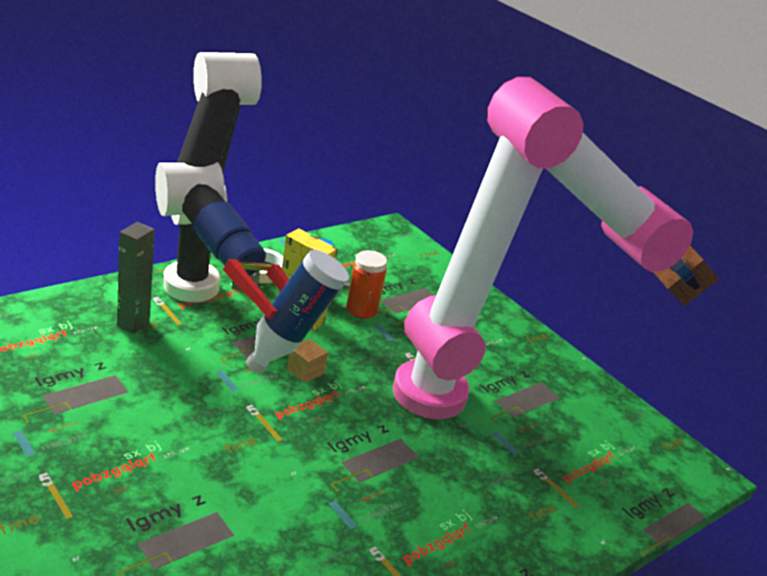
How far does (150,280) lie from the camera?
1.640 meters

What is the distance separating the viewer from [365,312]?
1.814 meters

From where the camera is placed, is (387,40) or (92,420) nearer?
(92,420)

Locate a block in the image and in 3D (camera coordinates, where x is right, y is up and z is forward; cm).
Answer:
(685, 289), at (57.7, -0.3, 176.4)

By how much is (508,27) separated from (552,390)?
5.191m

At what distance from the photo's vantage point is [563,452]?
159.5cm

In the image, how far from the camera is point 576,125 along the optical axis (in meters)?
1.372

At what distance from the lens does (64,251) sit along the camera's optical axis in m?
3.150

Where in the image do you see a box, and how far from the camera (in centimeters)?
(135, 276), 159.3 centimeters

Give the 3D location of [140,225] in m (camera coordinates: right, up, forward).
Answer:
(-0.420, 0.108, 1.592)

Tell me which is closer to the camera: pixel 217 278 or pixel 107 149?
pixel 217 278

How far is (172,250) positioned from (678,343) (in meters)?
1.856

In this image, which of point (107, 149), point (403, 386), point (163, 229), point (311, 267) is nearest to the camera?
point (311, 267)

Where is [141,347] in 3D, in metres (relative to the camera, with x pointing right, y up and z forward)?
(-0.428, -0.104, 1.632)

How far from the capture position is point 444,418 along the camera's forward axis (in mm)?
1608

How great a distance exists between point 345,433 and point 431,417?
6.37 inches

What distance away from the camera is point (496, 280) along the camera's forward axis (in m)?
3.500

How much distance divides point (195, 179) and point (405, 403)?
1.750 ft

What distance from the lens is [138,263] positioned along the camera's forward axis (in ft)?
5.196
